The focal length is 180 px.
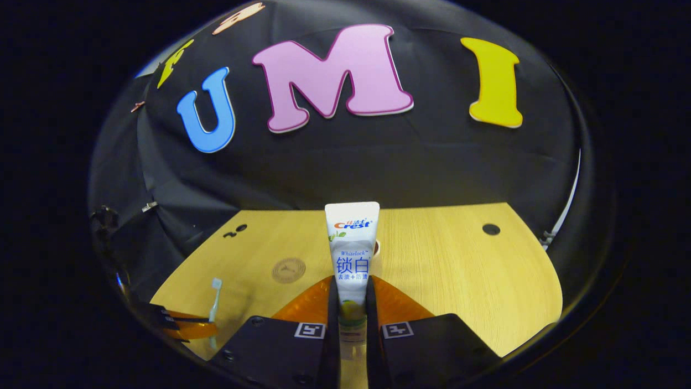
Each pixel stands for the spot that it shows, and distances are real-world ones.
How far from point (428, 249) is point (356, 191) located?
0.283 meters

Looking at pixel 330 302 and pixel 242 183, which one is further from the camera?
pixel 242 183

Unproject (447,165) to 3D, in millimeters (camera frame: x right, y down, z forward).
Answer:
(273, -91, 419)

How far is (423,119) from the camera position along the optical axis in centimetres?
35.4

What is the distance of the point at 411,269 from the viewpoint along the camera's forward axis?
0.334m

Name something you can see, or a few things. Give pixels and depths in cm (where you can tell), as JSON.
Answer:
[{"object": "white toothpaste tube", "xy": [351, 243], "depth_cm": 11.4}, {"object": "toothbrush", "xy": [216, 284]}, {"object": "coaster", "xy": [287, 269], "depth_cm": 39.3}]

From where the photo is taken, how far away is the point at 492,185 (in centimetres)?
42.1

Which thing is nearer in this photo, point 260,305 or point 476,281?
point 476,281

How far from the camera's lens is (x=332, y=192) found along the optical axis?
0.560m

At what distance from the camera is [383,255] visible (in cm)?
39.6

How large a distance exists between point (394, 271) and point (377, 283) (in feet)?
0.837

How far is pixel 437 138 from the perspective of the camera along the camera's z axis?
1.238ft

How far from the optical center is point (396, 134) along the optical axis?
0.392 metres

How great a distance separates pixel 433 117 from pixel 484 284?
1.414ft

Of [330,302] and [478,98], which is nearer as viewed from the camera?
[330,302]

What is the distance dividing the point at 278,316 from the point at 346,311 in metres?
0.060

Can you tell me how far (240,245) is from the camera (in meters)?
0.511

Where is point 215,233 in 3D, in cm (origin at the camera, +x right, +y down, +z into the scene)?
(-56.6, 18.6, 60.8)
